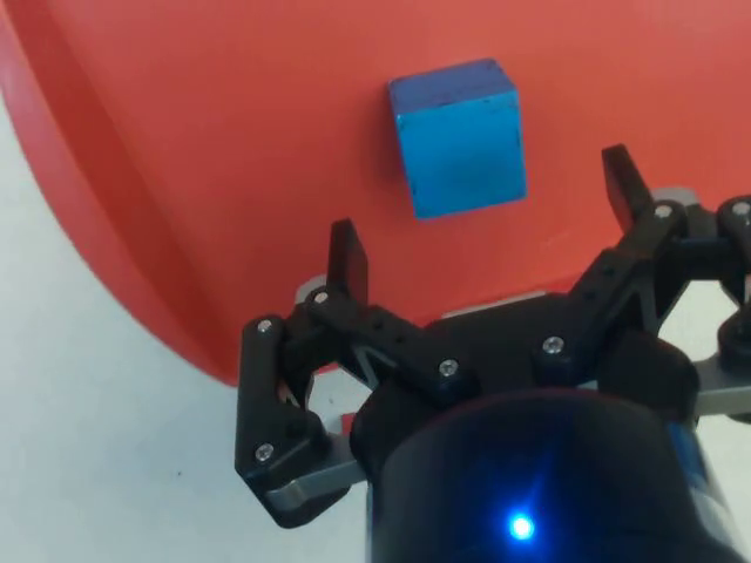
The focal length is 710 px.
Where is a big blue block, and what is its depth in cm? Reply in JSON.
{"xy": [458, 117], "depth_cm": 28.9}
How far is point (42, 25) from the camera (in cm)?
29.9
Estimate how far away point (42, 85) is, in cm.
30.1
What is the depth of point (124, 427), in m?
0.44
